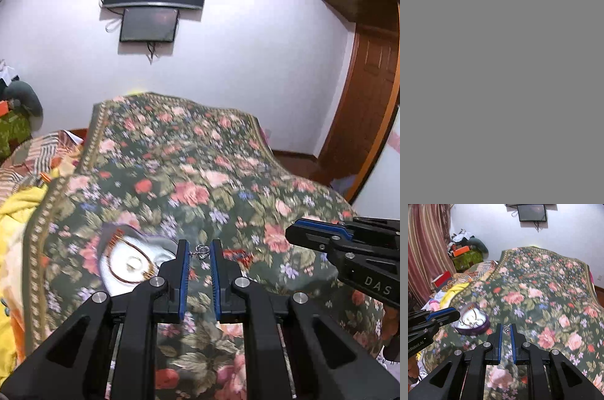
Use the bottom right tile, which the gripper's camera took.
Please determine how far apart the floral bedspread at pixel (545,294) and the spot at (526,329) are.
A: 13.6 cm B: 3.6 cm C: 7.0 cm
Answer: A
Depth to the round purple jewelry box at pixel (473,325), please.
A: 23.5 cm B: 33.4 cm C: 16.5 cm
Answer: A
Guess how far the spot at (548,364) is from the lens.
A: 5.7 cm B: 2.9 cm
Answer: A
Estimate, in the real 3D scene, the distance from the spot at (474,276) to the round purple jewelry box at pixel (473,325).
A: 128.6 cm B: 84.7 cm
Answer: B
